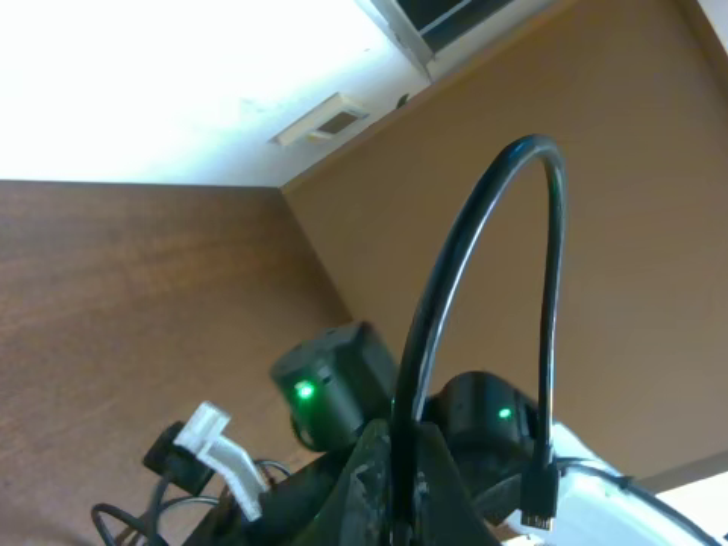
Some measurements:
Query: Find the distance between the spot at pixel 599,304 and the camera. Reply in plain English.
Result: By my estimate, the spot at pixel 599,304 is 874mm from the camera.
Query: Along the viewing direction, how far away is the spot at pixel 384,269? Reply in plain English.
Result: The range from the camera to the spot at pixel 384,269 is 997mm.
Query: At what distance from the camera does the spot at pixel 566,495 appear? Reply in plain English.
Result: The scene depth at the spot at pixel 566,495 is 276mm.
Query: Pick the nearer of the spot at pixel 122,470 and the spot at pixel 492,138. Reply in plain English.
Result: For the spot at pixel 122,470 versus the spot at pixel 492,138, closer to the camera is the spot at pixel 122,470.
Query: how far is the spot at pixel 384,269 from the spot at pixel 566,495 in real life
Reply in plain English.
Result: Taking depth into account, the spot at pixel 566,495 and the spot at pixel 384,269 are 738mm apart.
